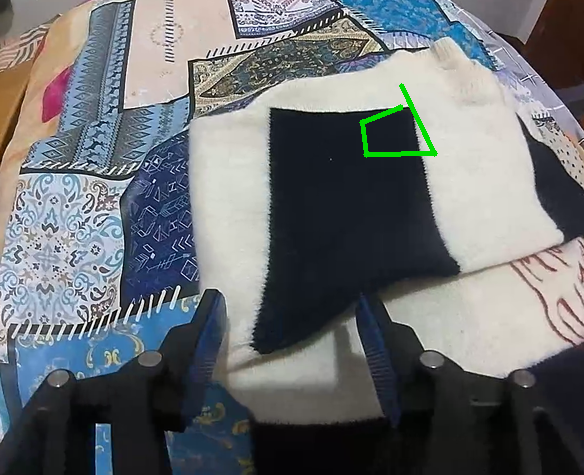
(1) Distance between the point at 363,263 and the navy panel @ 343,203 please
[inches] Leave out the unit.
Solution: 1.7
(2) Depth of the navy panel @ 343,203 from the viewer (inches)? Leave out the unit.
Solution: 7.4
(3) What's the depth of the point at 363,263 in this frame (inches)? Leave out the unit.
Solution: 6.3
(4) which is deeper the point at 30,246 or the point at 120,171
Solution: point at 120,171
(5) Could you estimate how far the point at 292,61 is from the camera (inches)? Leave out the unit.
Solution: 14.0
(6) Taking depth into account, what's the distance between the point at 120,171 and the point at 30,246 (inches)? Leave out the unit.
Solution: 4.5
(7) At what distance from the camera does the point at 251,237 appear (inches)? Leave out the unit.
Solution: 6.9
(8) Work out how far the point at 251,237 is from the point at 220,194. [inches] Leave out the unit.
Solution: 1.3
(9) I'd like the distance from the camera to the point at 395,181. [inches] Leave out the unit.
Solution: 7.6
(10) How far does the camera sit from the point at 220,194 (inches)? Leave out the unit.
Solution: 7.3
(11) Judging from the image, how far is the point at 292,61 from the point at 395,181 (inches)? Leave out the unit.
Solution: 9.9
